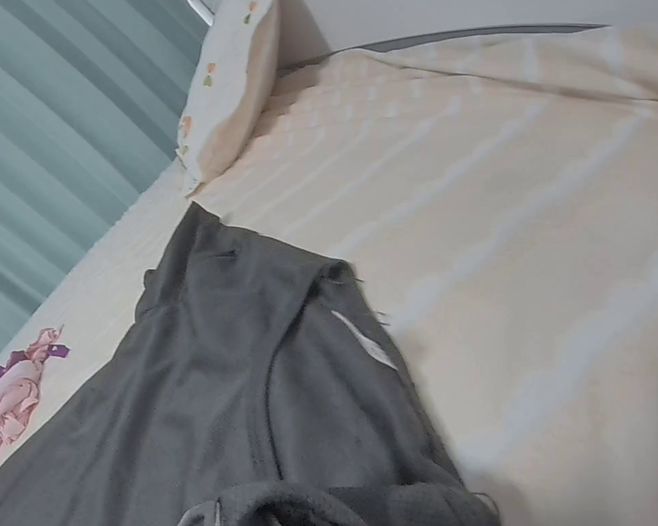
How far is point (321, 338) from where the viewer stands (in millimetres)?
192

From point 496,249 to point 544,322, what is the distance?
5.2cm

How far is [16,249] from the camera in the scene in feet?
4.15

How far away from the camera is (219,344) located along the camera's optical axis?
0.23 metres

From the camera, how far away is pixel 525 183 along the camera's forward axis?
8.15 inches

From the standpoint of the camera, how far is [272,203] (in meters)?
0.38

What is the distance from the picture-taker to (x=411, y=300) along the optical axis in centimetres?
18.7

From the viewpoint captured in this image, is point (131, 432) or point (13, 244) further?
point (13, 244)

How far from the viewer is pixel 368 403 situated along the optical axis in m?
0.15

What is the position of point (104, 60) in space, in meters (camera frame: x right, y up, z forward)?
(-0.848, 0.885, 1.181)

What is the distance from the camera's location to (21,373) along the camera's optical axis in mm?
428

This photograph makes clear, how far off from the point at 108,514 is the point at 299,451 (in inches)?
5.98

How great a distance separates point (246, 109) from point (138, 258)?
0.32 meters

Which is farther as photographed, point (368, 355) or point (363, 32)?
point (363, 32)

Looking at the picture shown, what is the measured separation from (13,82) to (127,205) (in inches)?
29.87

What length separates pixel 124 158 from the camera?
1.36 m

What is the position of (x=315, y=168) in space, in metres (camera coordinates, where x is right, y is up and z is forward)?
(-0.011, 0.100, 0.384)

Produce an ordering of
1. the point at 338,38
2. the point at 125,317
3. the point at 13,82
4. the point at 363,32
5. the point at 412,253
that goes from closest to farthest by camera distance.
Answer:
the point at 412,253, the point at 125,317, the point at 363,32, the point at 338,38, the point at 13,82

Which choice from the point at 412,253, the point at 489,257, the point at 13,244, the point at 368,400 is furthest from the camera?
the point at 13,244

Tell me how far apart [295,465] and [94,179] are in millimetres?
1633

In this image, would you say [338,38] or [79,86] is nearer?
[338,38]

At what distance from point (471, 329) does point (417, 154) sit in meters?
0.18

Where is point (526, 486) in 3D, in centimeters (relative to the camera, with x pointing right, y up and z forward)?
(7.0, -6.8, 10.0)
